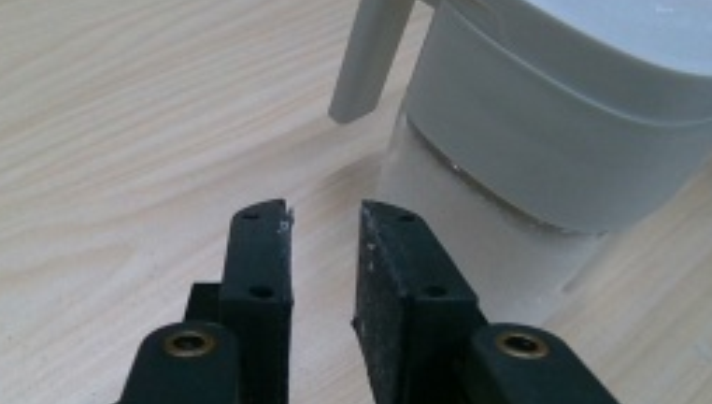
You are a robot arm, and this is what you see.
**Question:** Distance between the spot at (615, 371) and the spot at (668, 133) please
Report lengths in mm.
**Answer:** 109 mm.

**Question:** how much further is the spot at (208, 124) than the spot at (615, 371) from the cam
Report lengths in mm.
**Answer:** 47 mm.

**Question:** Measure the spot at (696, 304) to the spot at (674, 396), straight line. Report lengths in mm.
**Answer:** 47 mm.

**Question:** Find the distance between the spot at (674, 396) and the camera. Report lengths in mm.
**Answer:** 214 mm.

**Question:** From the camera, how far is the spot at (696, 304)? Report lengths in mm.
**Answer:** 245 mm.

**Question:** Depth reading at the spot at (357, 116)? Report lengths in mm.
**Answer:** 241 mm.

**Question:** What's the distance to the spot at (306, 40) from the camera position? Report lengths in mm.
**Answer:** 320 mm.

